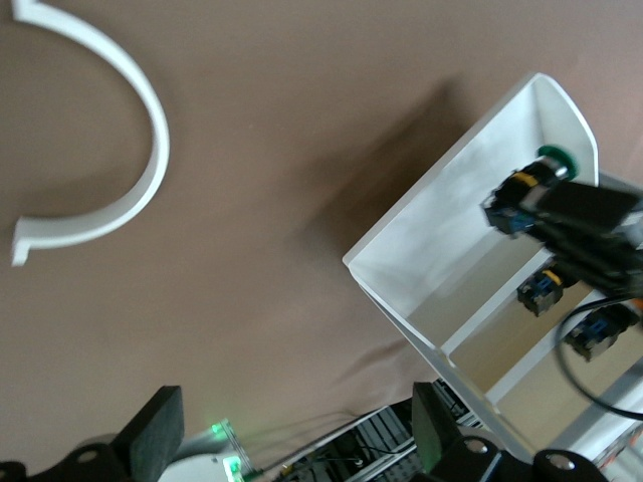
* **lateral correction for the white curved strip:** 20.5 cm to the left
* **forward end effector travel left to the white curved strip:** 12.9 cm
